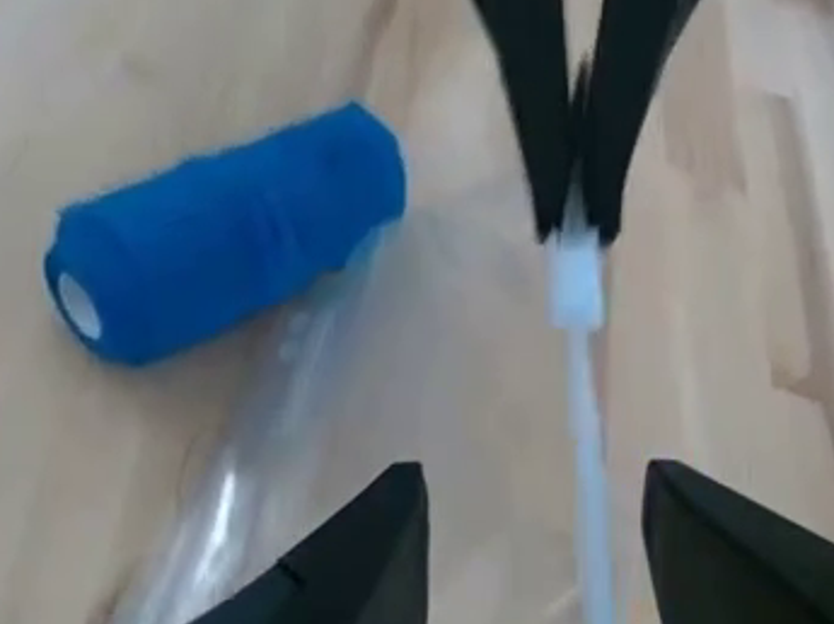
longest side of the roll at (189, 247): 11 cm
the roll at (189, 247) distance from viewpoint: 20 cm
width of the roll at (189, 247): 4 cm
